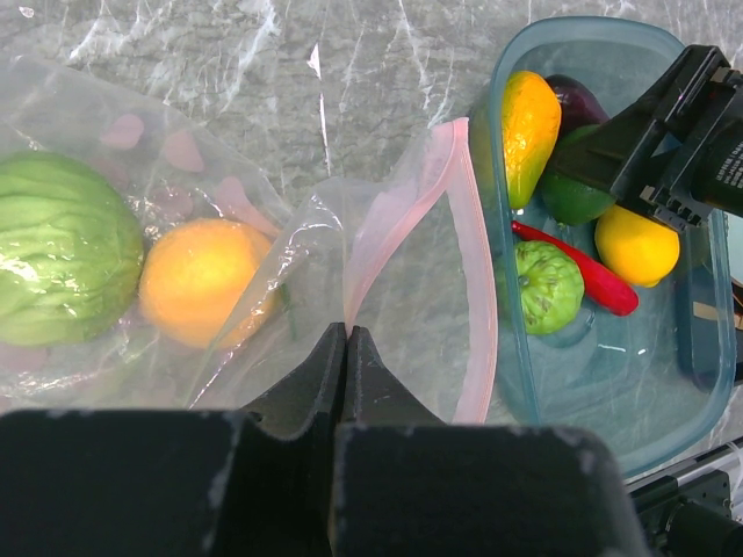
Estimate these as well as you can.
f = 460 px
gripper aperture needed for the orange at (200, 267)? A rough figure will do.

It measures about 55 millimetres.

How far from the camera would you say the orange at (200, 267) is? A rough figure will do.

Looks like 246 millimetres.

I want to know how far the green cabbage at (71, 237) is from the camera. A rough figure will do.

220 millimetres, roughly.

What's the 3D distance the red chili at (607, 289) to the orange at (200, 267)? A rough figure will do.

Roughly 349 millimetres.

